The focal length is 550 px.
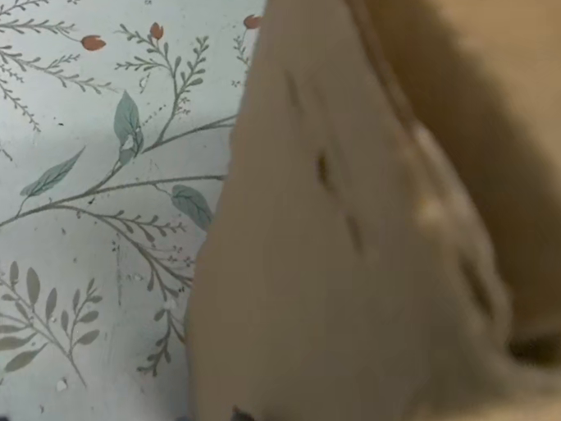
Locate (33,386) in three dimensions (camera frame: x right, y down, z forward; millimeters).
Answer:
(-82, 55, 177)

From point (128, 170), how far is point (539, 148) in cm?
16.8

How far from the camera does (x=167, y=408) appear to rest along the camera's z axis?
0.617ft

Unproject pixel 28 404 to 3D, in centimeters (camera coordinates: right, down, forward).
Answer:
(-8.3, 6.1, 17.5)

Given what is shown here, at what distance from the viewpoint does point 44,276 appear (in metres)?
0.19

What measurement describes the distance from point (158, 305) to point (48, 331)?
1.54 inches

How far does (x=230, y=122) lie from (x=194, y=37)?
0.04 metres

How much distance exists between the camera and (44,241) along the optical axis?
18.9 centimetres

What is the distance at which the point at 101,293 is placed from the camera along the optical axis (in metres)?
0.19

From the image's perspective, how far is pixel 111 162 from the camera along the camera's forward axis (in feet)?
0.67

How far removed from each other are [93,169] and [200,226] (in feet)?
0.15

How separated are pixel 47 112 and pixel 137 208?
52 mm

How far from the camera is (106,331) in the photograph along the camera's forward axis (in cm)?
18.8

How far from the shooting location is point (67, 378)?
7.11 inches

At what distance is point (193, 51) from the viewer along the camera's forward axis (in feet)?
0.74

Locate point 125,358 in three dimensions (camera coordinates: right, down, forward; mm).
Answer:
(-53, 47, 188)

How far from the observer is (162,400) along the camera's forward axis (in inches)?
7.41
